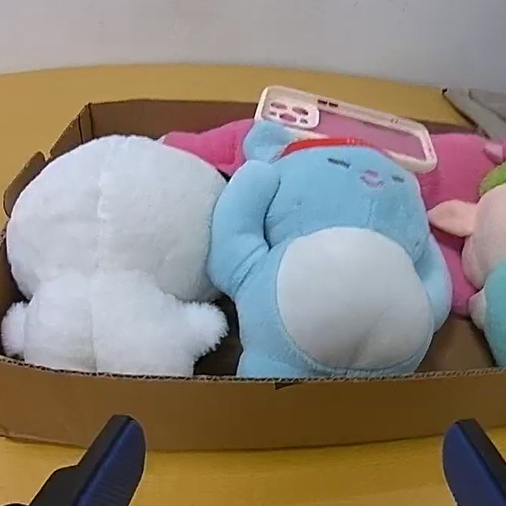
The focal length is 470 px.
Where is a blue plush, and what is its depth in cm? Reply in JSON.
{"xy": [325, 255], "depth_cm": 26.0}
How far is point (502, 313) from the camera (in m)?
0.29
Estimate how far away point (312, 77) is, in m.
0.88
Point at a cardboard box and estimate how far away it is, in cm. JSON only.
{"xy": [210, 411], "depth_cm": 24.0}
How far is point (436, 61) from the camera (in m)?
0.92
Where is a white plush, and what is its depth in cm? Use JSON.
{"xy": [107, 234], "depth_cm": 28.7}
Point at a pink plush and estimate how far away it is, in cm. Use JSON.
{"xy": [466, 154], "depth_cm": 38.3}
